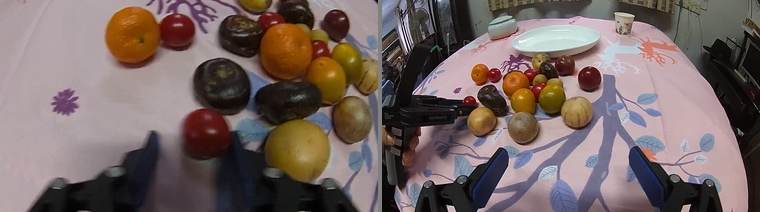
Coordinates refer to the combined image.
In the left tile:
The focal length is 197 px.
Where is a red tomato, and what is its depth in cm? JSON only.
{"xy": [207, 133], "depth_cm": 10.8}
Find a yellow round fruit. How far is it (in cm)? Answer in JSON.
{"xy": [297, 151], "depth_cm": 9.8}
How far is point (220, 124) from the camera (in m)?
0.111
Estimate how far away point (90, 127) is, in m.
0.126
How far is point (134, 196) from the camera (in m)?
0.067
